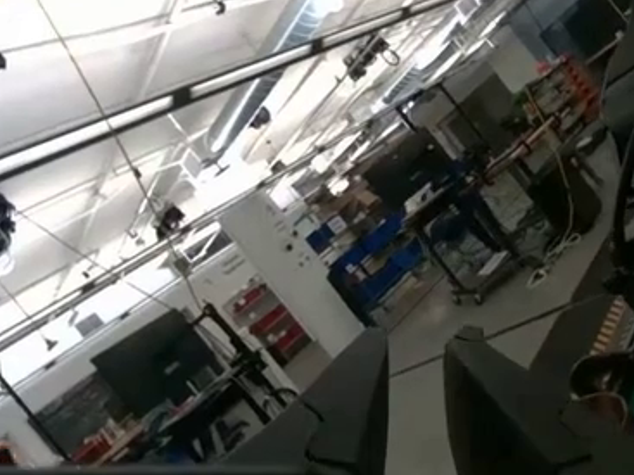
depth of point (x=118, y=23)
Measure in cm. 350.5 cm
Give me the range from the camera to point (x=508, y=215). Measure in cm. 453.8 cm
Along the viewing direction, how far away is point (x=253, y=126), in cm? 522.9 cm
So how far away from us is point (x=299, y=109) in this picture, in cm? 523.6 cm
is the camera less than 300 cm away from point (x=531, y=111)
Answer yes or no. no
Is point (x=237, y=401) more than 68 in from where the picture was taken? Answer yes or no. yes
